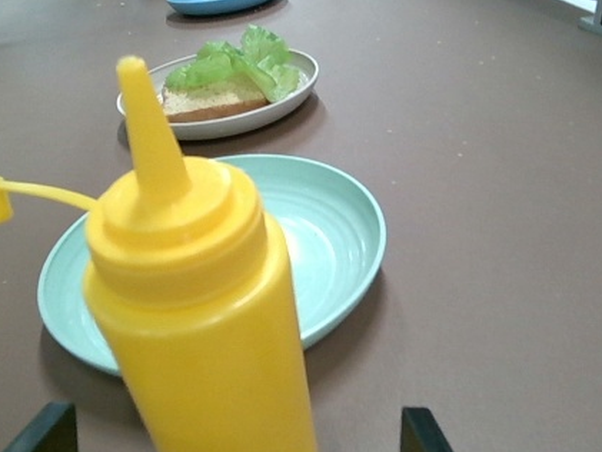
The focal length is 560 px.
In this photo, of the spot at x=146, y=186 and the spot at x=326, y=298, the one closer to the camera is the spot at x=146, y=186.
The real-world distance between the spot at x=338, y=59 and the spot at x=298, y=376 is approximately 53.6 cm.
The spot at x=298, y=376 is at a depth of 13.8 cm.
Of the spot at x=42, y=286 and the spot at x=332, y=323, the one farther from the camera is the spot at x=42, y=286.
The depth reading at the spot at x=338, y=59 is 62.3 cm.
